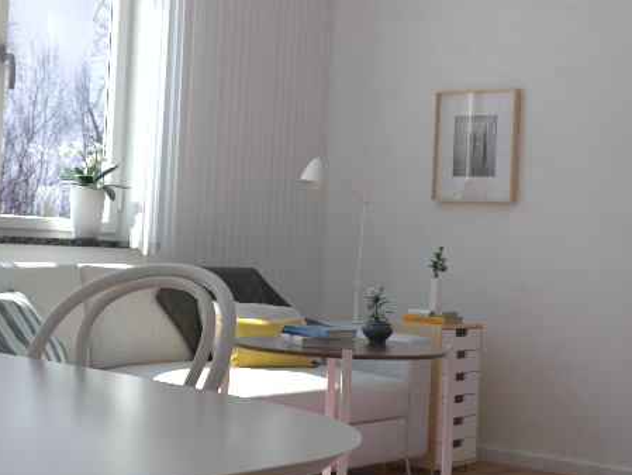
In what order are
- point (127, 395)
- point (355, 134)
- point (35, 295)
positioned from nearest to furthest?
1. point (127, 395)
2. point (35, 295)
3. point (355, 134)

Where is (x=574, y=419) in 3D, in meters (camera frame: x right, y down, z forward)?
(1.14, 0.80, 5.56)

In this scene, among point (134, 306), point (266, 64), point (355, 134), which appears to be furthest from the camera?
point (355, 134)

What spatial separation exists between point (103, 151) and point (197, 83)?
52 centimetres

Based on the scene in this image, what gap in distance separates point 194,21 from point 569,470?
2581 millimetres

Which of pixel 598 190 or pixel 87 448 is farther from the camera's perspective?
pixel 598 190

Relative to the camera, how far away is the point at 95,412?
130cm

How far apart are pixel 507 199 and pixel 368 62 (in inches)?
43.0

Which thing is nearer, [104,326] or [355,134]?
[104,326]

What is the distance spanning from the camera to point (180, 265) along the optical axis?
1868 mm

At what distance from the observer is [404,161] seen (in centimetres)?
616

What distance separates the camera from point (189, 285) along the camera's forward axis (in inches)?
72.0

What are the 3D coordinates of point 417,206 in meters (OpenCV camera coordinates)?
(0.49, -0.15, 6.10)

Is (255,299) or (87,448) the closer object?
(87,448)

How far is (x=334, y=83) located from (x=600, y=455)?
90.3 inches

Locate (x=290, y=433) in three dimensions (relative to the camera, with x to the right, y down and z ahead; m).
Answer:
(-0.03, 0.19, 1.23)

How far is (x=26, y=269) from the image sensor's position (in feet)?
14.8

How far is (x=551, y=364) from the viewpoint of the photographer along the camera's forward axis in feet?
18.5

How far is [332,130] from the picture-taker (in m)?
6.44

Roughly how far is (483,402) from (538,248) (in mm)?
766

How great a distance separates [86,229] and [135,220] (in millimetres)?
212

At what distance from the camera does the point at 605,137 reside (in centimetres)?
551

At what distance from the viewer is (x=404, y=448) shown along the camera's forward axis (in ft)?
16.6
